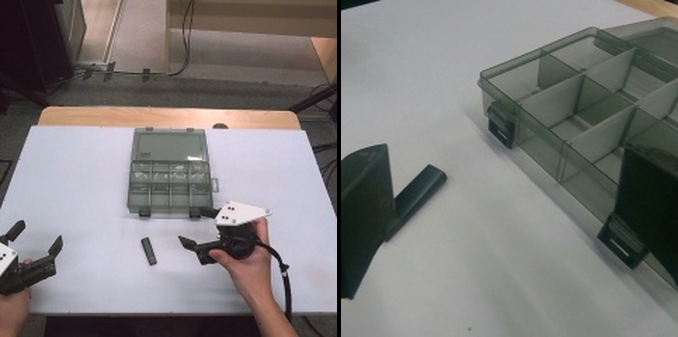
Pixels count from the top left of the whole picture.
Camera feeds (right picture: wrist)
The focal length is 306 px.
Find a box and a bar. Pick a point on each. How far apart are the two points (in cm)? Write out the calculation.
Box: at (545, 151), depth ≈ 20.7 cm
Bar: at (419, 190), depth ≈ 20.8 cm
Difference in the image plane ≈ 9.0 cm
Depth difference = 20.8 - 20.7 = 0.1 cm
Straight-line distance = √(difference in the image plane² + depth difference²) = √(9.0² + 0.1²) = 9.0 cm
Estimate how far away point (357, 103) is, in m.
0.288
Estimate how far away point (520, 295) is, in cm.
16.9
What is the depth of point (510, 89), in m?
0.265
